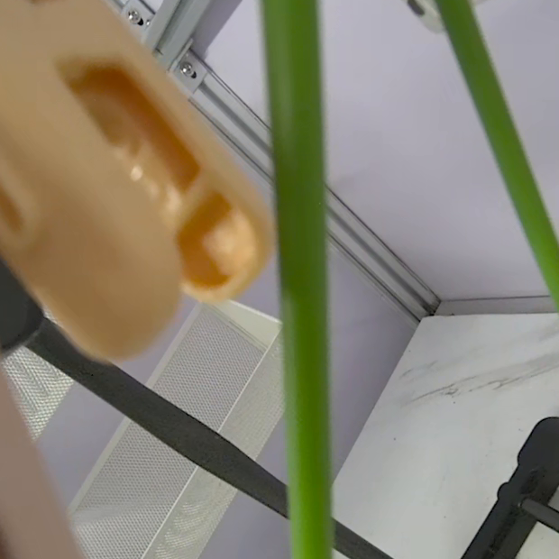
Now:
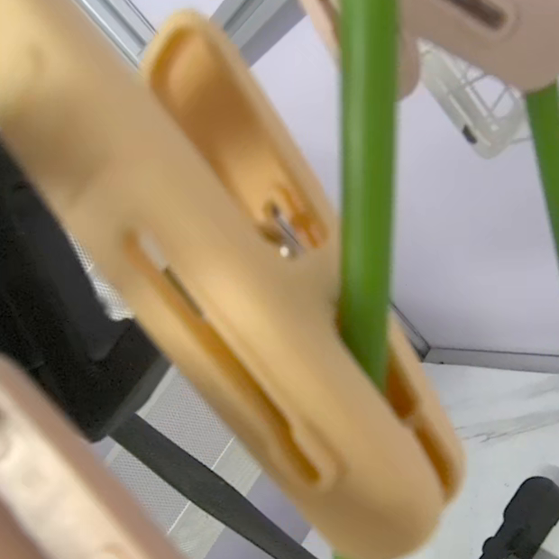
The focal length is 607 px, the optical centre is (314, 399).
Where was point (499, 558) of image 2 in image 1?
[514, 503]
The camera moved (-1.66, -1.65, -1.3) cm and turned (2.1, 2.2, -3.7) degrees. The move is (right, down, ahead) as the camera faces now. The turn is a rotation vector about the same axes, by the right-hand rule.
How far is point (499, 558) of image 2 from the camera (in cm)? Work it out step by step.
Match in image 1: (514, 503)
Lens distortion: small, but non-square pixels can throw off triangulation
Depth ≈ 45.9 cm
